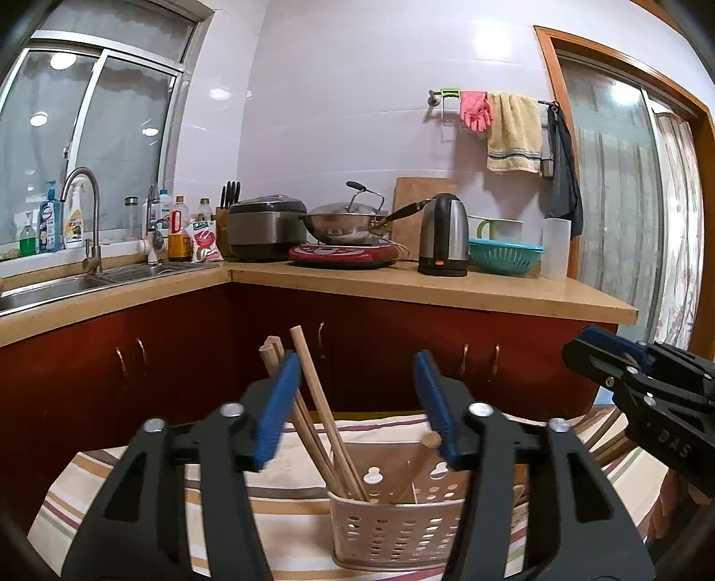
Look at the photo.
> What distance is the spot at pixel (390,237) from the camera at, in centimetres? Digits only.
110.8
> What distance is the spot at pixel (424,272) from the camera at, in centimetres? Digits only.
76.4
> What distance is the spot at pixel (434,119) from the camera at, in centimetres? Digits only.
101.6
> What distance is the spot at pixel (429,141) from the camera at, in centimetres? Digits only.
104.6
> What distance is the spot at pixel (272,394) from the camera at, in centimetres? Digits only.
8.6
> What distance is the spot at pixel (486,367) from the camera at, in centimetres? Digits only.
57.4
